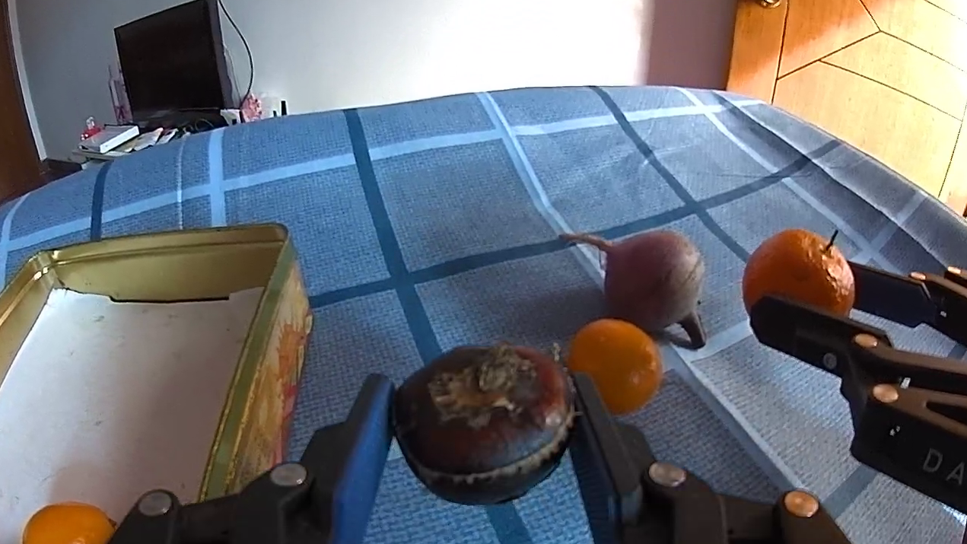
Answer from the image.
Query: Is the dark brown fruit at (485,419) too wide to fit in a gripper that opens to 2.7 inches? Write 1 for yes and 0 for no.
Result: 0
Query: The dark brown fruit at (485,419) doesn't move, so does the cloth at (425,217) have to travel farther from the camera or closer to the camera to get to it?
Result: Closer
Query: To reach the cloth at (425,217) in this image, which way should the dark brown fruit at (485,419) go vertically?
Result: Up
